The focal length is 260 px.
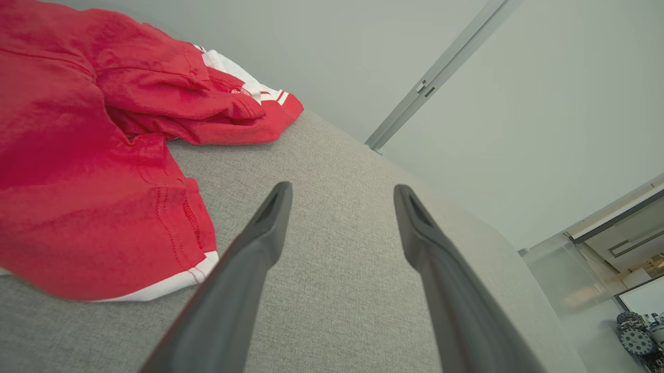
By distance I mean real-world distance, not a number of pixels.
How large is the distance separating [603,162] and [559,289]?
72.20 inches

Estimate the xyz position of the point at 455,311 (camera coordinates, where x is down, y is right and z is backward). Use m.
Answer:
(0.032, 0.030, -0.060)

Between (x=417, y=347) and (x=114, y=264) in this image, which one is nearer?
(x=114, y=264)

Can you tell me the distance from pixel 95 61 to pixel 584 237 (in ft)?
16.01

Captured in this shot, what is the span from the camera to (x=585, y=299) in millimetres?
2270

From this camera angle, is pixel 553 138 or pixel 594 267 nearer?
pixel 553 138

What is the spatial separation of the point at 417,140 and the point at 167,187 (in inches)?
30.11

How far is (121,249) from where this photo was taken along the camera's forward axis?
14.1 centimetres

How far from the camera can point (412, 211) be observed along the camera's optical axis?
0.09 metres

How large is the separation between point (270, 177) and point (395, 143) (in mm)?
636

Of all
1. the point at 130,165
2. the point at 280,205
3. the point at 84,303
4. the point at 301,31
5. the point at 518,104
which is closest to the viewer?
the point at 280,205

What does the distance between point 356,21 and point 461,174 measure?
2.009 feet

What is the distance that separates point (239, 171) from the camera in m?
0.25

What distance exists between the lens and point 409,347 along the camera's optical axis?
0.779 ft

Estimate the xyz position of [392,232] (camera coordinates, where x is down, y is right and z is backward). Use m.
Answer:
(0.071, 0.080, -0.328)

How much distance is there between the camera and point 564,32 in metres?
0.61

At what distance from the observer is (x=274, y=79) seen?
0.70 m

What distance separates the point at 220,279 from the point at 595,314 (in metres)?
3.46

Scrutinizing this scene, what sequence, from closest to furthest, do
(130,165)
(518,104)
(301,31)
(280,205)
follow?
(280,205) → (130,165) → (301,31) → (518,104)

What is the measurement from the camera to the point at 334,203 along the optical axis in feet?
0.99

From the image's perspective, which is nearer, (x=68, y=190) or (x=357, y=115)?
(x=68, y=190)

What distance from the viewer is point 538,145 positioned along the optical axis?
0.81 meters

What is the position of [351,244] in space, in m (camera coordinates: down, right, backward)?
(0.072, 0.023, -0.274)
